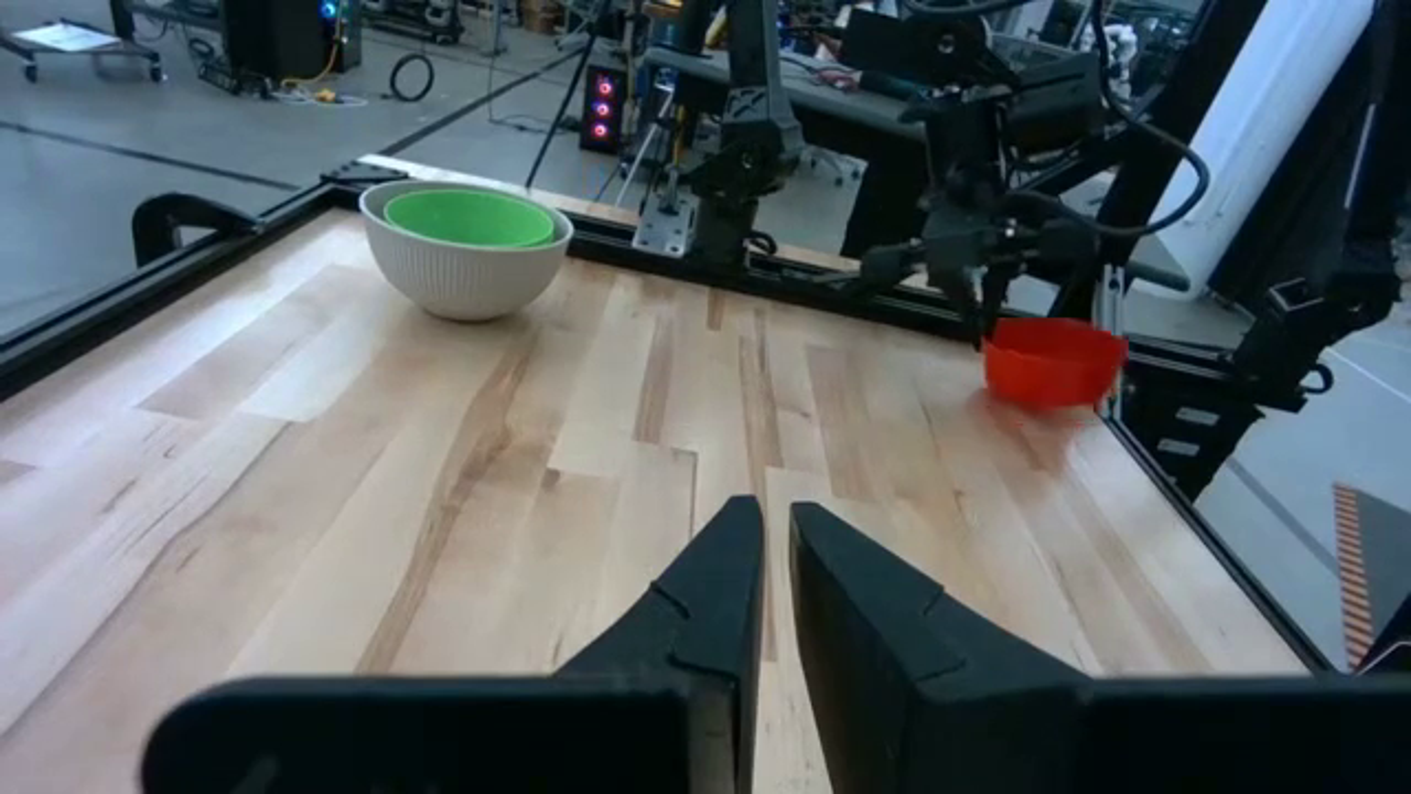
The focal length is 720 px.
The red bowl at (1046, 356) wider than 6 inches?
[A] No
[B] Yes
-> A
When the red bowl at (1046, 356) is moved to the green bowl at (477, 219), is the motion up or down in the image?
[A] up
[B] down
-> A
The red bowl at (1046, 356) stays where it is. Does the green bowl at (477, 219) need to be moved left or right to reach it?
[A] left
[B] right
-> B
